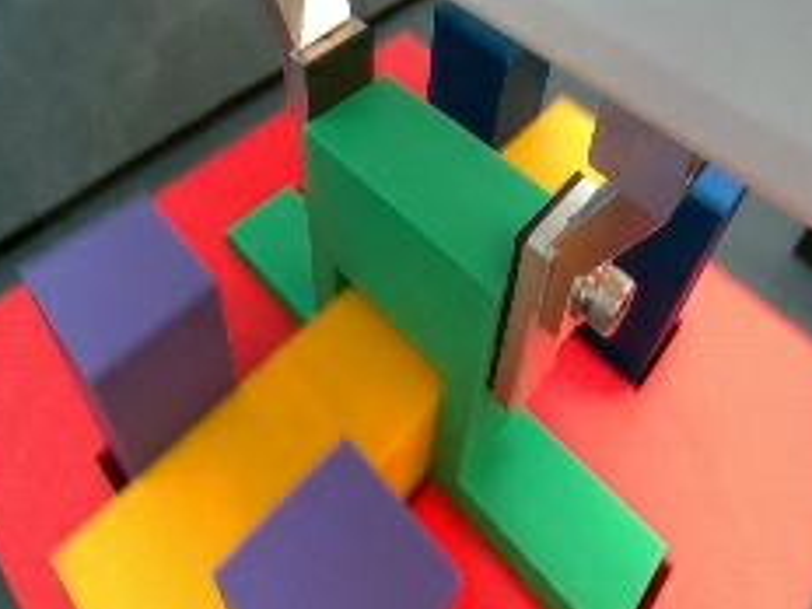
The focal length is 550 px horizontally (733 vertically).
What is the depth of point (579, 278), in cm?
10.4
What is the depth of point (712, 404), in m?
0.179
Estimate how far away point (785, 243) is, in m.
0.302
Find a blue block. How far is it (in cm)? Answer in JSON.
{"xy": [481, 78], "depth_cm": 17.6}
